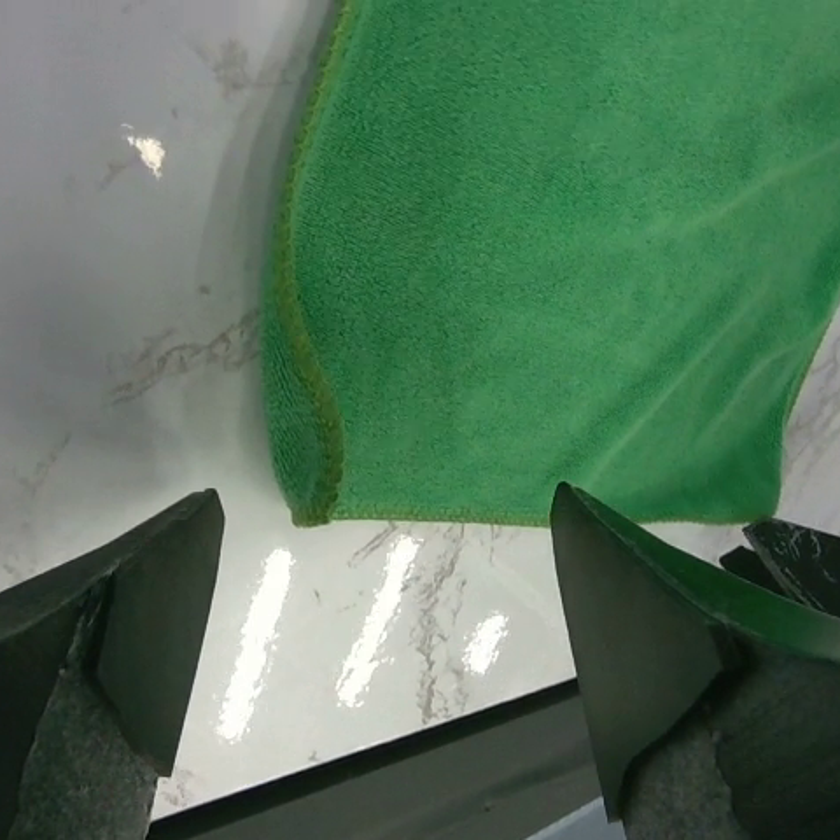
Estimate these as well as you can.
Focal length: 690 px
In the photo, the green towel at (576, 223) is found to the right of the gripper.
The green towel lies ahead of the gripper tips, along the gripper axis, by 3.3 in.
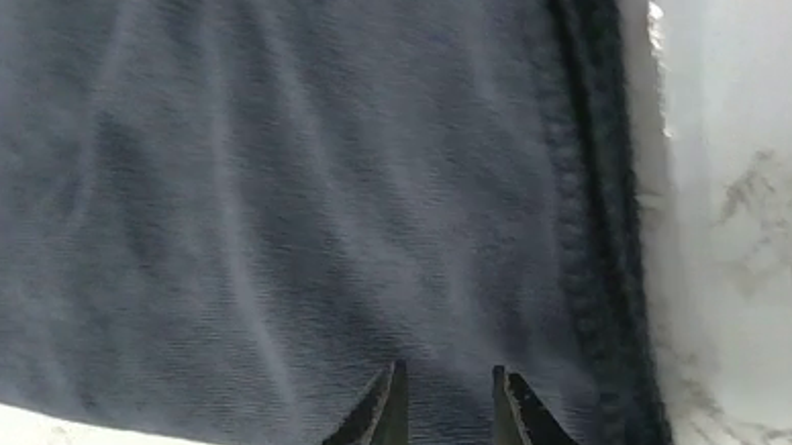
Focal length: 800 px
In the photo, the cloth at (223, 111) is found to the left of the gripper.
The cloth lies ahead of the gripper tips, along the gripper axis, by 2.7 in.
